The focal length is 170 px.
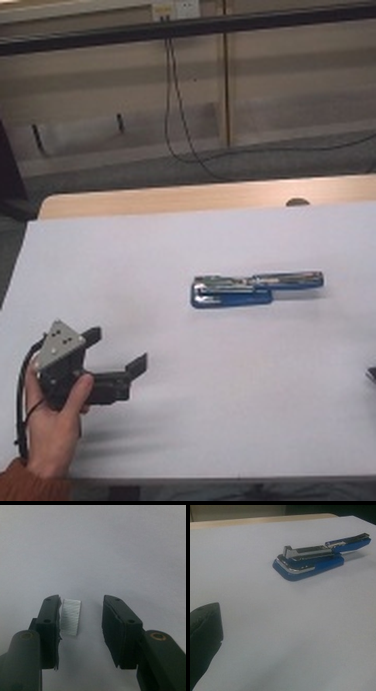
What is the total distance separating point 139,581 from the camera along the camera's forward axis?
12.9 centimetres

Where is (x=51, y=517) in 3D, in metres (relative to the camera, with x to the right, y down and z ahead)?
(-0.035, -0.068, 0.138)

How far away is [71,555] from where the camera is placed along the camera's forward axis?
13.2 cm

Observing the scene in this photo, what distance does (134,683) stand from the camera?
118mm

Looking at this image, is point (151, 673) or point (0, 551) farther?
point (0, 551)

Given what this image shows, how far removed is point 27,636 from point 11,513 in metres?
0.126

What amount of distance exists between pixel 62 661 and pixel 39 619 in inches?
2.42

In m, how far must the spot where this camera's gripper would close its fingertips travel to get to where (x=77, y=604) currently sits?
0.012

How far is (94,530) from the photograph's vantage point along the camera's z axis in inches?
5.35

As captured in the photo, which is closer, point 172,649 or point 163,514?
point 172,649

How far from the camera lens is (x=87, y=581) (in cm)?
12.9

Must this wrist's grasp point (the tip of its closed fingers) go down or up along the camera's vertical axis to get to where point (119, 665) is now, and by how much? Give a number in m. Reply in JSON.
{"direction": "down", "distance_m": 0.025}

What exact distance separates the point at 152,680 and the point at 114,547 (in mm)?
97

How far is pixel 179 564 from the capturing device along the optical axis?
0.429 feet

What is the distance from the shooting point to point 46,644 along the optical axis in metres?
0.070

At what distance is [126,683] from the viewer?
0.118 meters

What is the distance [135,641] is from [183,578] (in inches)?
3.02

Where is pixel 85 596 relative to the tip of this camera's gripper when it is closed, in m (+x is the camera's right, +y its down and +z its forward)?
(0.003, -0.008, 0.014)

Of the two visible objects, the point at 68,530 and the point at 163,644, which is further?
the point at 68,530

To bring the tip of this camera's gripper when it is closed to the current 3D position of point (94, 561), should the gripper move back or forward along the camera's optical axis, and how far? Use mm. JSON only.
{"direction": "forward", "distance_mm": 19}

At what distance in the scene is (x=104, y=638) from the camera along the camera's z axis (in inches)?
4.72

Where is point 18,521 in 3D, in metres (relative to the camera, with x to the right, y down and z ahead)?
(-0.064, -0.066, 0.137)

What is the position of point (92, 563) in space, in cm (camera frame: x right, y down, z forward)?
(-0.1, -2.7, 13.1)

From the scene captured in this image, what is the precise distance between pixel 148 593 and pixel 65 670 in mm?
81
